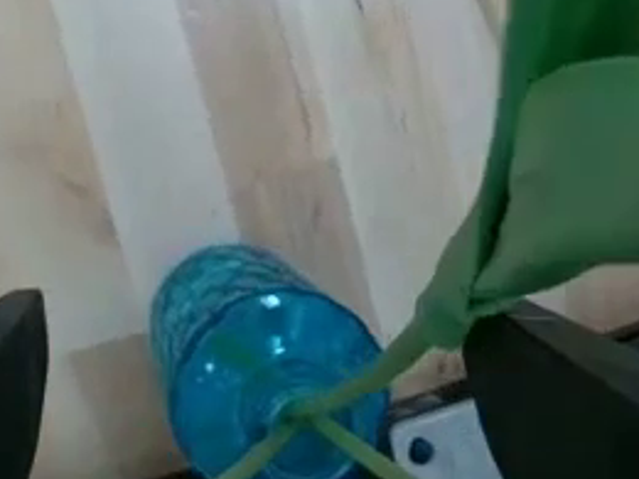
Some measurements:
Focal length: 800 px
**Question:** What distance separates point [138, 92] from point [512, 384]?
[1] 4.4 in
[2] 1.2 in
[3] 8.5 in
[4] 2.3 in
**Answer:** [3] 8.5 in

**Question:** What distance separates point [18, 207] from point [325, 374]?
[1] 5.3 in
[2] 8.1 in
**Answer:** [1] 5.3 in

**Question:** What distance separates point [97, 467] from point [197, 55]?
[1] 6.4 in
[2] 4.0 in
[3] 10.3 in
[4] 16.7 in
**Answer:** [1] 6.4 in

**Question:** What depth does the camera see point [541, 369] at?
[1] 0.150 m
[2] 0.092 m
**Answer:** [2] 0.092 m

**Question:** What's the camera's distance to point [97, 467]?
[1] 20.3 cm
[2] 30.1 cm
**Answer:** [2] 30.1 cm

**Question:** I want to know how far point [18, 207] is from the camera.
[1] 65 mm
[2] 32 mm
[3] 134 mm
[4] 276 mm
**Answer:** [4] 276 mm

